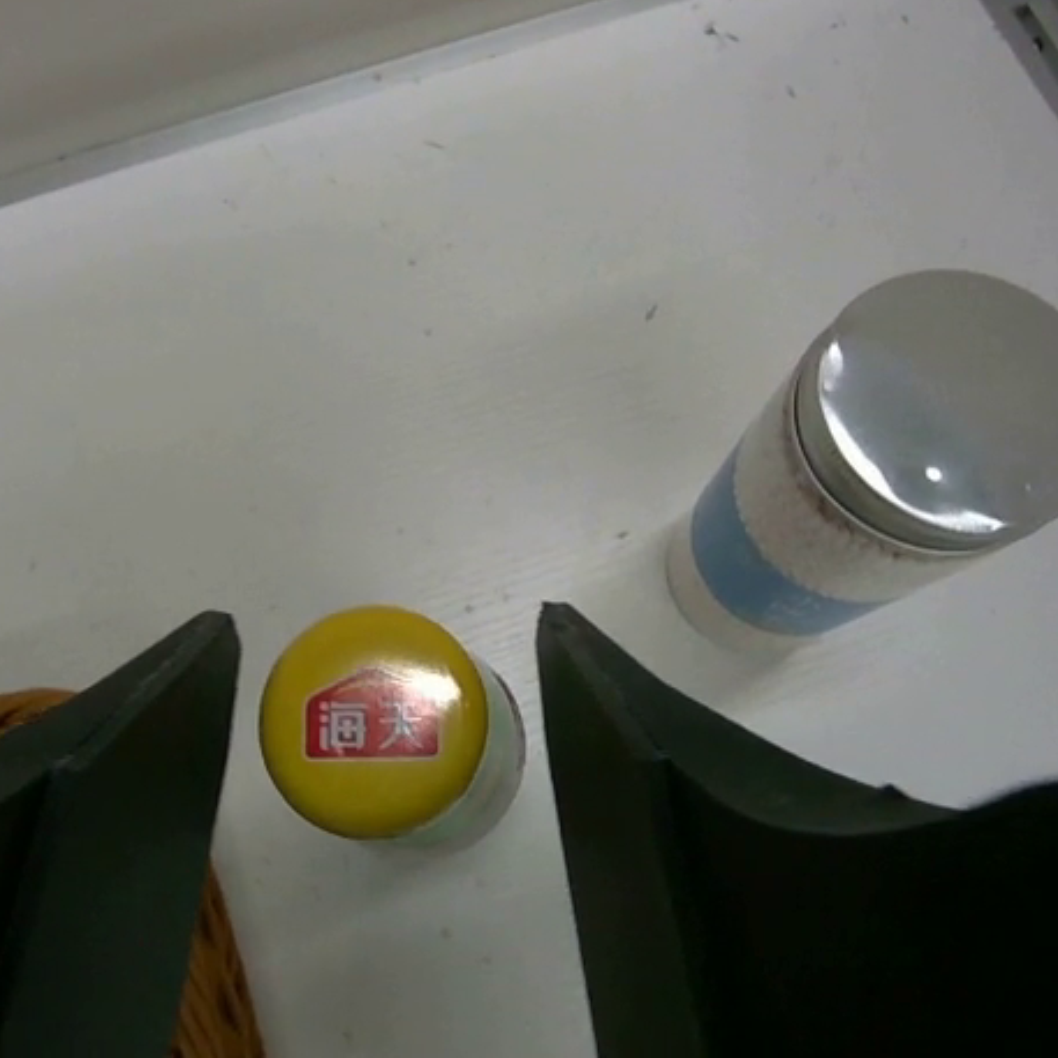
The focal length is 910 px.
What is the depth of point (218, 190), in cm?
38.4
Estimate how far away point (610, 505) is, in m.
0.332
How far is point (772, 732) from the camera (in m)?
0.305
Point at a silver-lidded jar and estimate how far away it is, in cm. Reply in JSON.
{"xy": [938, 427], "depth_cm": 17.8}
